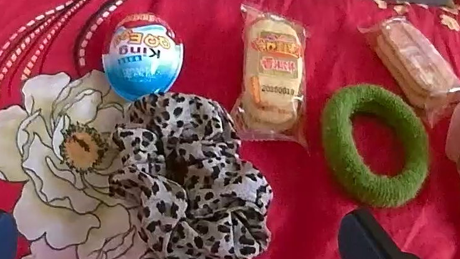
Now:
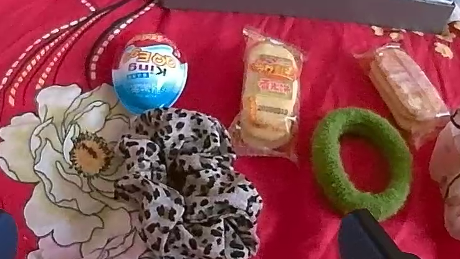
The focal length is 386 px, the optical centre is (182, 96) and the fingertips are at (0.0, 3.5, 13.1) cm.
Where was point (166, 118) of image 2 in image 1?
[163, 104]
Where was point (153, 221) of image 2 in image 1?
[153, 219]
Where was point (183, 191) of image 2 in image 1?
[185, 184]
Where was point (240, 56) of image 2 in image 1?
[239, 34]
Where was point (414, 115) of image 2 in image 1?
[427, 90]
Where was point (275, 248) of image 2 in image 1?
[288, 241]
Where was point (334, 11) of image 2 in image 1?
out of view
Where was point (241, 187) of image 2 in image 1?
[249, 177]
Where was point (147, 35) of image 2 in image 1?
[138, 16]
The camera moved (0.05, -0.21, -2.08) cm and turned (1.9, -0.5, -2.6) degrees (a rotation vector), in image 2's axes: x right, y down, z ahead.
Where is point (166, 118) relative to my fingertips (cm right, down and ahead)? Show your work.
In image 1: (163, 104)
Lens distortion: small
Corrected for the turn = (163, 104) rotated by (-1.9, 0.5, 2.6) degrees = (166, 116)
Parallax in y = 116 - 118 = -2 px, too small to triangulate
Depth ~ 23.2 cm
Right of the camera = (x - centre x) * depth / focal length = (166 - 182) * 23.2 / 386 = -1.0 cm
Down from the camera = (y - centre y) * depth / focal length = (118 - 96) * 23.2 / 386 = 1.3 cm
From the fingertips = (right, down, depth) - fingertips = (-1.0, 1.3, 23.2) - (0.0, 3.5, 13.1) = (-1.0, -2.2, 10.1) cm
Between the fingers? no
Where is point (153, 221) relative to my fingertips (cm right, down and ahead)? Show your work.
In image 1: (153, 219)
Lens distortion: too large to triangulate
Depth ~ 19.4 cm
Right of the camera ~ -1.5 cm
Down from the camera ~ 6.5 cm
From the fingertips = (right, down, depth) - fingertips = (-1.5, 6.5, 19.4) - (0.0, 3.5, 13.1) = (-1.5, 3.0, 6.3) cm
Between the fingers? no
